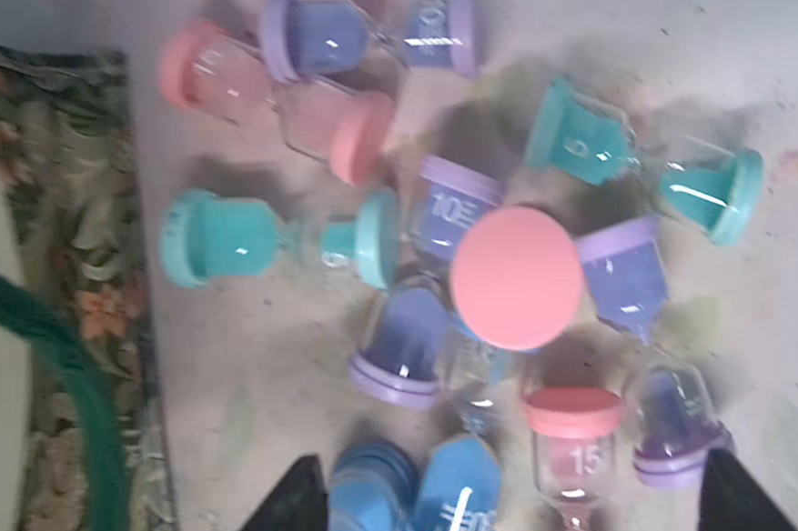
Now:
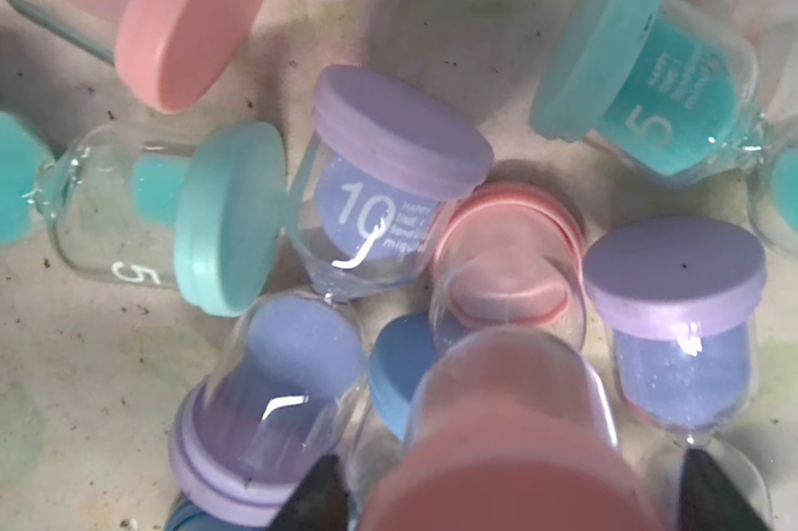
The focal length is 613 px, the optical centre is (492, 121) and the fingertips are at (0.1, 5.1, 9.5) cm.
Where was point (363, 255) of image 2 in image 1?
[448, 232]
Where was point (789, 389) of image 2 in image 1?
[716, 330]
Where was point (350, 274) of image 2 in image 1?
[443, 246]
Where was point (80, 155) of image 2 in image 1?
[296, 229]
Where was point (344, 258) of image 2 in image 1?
[438, 237]
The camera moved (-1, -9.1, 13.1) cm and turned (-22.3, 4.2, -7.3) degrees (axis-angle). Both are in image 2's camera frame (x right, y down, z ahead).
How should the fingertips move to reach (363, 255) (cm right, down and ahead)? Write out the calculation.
In image 1: (448, 232)
Lens distortion: small
Corrected for the turn = (448, 232) rotated by (22.3, -4.2, 7.3) degrees = (403, -19)
Shift in y = -19 - 255 = -274 px
Pixels from centre = -19 - 121 = -140 px
Depth = (focal length * move down - pixels from centre * move ahead) / shift = (613 * (-9.1) - (-140) * 13.1) / (-274) = (-5578.3 - (-1834)) / (-274) = -3744.3 / (-274) = 13.7 cm
Right of the camera ≈ -2.9 cm
Down from the camera ≈ 2.8 cm
From the fingertips = (right, down, depth) - fingertips = (-2.9, 2.8, 13.7) - (0.1, 5.1, 9.5) = (-3.0, -2.3, 4.2) cm
Is that point where the fingertips would close? no
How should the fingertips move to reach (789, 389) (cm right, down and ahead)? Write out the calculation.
In image 1: (716, 330)
Lens distortion: small
Corrected for the turn = (716, 330) rotated by (22.3, -4.2, 7.3) degrees = (643, 104)
Shift in y = 104 - 389 = -285 px
Pixels from centre = 104 - 121 = -17 px
Depth = (focal length * move down - pixels from centre * move ahead) / shift = (613 * (-9.1) - (-17) * 13.1) / (-285) = (-5578.3 - (-222.7)) / (-285) = -5355.6 / (-285) = 18.8 cm
Right of the camera ≈ 9.1 cm
Down from the camera ≈ 7.7 cm
From the fingertips = (right, down, depth) - fingertips = (9.1, 7.7, 18.8) - (0.1, 5.1, 9.5) = (9.0, 2.6, 9.3) cm
Is that point where the fingertips would close? no
